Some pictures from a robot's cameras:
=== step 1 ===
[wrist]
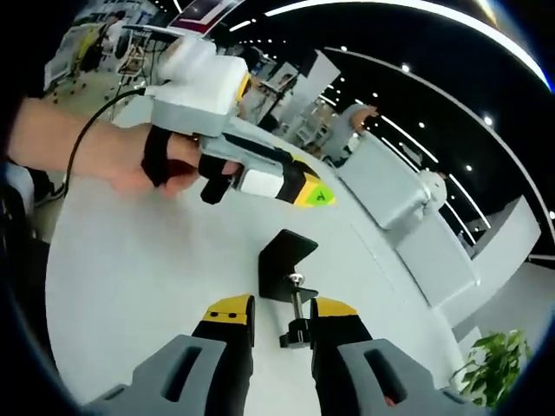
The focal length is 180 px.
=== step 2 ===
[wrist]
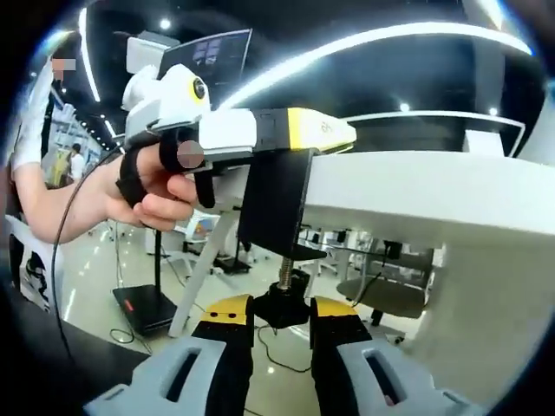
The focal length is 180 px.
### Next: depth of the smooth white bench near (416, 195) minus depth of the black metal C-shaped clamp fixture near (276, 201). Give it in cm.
About -4 centimeters

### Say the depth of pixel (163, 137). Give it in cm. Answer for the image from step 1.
About 11 centimeters

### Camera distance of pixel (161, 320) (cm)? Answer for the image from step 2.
About 64 centimeters

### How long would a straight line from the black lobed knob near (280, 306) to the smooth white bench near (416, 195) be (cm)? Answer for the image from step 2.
About 10 centimeters

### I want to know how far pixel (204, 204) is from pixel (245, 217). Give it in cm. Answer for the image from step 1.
About 6 centimeters

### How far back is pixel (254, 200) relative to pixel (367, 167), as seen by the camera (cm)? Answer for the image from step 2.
About 4 centimeters

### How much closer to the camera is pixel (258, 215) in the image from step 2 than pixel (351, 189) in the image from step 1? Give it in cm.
73 centimeters

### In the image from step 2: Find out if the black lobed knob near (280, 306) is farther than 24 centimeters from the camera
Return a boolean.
False

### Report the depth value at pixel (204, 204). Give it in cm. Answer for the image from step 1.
About 20 centimeters

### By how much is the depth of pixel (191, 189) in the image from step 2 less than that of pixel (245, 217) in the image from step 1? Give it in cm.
11 centimeters

